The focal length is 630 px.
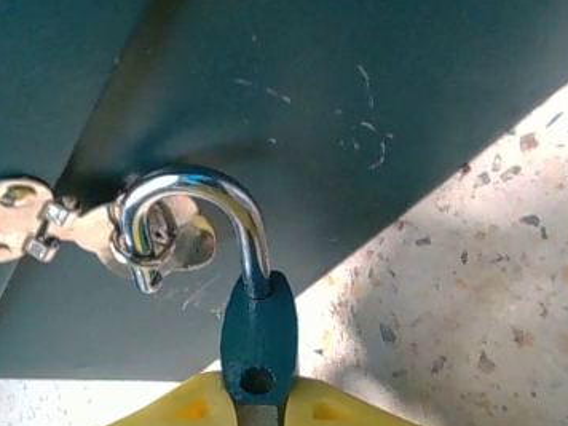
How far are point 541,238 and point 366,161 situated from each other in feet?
0.087

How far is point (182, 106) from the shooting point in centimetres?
7.5

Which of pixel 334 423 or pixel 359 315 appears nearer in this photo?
pixel 334 423

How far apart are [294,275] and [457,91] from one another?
54 millimetres

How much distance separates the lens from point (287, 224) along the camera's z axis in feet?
0.346

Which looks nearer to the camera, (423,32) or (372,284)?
(423,32)

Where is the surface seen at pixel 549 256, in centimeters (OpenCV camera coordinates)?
(3.6, 0.6, 8.7)

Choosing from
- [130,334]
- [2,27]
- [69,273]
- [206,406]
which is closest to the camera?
[2,27]

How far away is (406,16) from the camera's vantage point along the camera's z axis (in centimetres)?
7.0

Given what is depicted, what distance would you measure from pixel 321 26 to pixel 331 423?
0.155 feet

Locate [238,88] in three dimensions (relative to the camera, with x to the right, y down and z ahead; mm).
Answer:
(-5, -15, 74)

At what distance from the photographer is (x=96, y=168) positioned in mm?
82

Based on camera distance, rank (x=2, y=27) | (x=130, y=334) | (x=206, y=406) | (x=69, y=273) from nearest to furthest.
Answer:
(x=2, y=27), (x=206, y=406), (x=69, y=273), (x=130, y=334)

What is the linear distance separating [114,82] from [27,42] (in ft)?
0.038

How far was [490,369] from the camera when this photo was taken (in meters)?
0.092

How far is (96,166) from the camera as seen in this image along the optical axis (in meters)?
0.082

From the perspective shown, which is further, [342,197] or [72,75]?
[342,197]

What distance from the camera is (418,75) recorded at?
7.9 centimetres

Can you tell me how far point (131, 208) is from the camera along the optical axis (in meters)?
0.085

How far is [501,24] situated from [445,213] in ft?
0.122

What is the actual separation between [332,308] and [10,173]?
0.228ft

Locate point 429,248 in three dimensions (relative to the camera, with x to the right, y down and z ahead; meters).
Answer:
(0.024, 0.006, 0.106)

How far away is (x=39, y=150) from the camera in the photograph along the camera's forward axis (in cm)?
7.4
